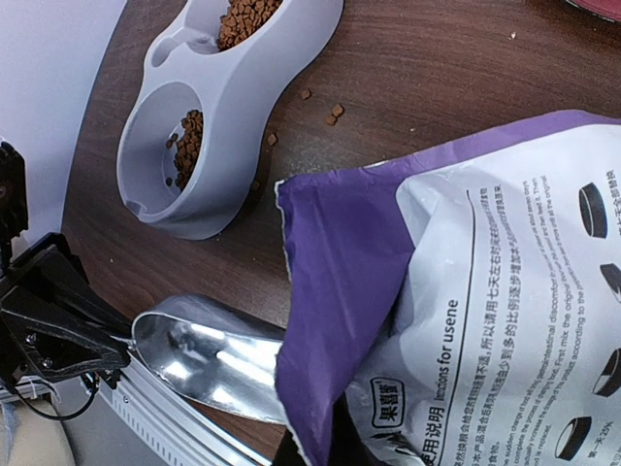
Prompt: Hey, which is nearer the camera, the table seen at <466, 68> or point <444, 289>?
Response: point <444, 289>

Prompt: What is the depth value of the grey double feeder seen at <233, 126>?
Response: 24.6 cm

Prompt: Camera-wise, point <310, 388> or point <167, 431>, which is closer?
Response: point <310, 388>

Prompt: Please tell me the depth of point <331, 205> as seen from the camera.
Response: 11.3 cm

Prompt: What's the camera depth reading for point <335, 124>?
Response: 24.5 cm

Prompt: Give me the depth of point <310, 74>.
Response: 25.6 cm

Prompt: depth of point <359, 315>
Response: 7.8 cm

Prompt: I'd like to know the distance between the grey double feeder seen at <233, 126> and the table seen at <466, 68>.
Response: 18.3 cm

